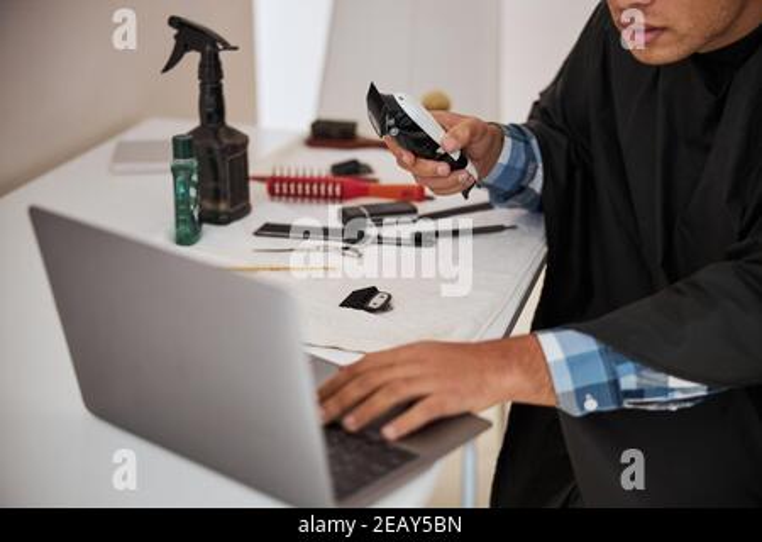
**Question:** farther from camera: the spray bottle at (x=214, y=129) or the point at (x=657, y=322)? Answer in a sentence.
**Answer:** Of the spray bottle at (x=214, y=129) and the point at (x=657, y=322), the one with the larger depth is the spray bottle at (x=214, y=129).

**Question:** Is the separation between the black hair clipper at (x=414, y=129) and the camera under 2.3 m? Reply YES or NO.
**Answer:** YES

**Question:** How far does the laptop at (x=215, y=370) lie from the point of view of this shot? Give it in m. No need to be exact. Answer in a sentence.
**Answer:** Measured from the camera, the laptop at (x=215, y=370) is 1.3 m away.

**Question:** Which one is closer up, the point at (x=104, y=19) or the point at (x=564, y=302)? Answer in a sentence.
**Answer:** When the point at (x=104, y=19) and the point at (x=564, y=302) are compared by distance to the camera, the closer is the point at (x=564, y=302).

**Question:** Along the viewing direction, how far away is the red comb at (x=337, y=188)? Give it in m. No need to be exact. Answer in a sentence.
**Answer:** The distance between the lens and the red comb at (x=337, y=188) is 2.0 m.

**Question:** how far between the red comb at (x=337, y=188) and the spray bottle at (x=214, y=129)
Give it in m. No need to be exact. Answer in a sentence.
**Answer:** The distance of the red comb at (x=337, y=188) from the spray bottle at (x=214, y=129) is about 0.2 m.

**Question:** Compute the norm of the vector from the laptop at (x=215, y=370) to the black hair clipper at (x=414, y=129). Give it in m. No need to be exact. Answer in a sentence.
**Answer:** A string stretched from the laptop at (x=215, y=370) to the black hair clipper at (x=414, y=129) would measure 0.5 m.

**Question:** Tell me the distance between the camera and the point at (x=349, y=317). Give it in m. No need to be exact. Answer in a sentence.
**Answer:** In camera coordinates, the point at (x=349, y=317) has a depth of 1.6 m.

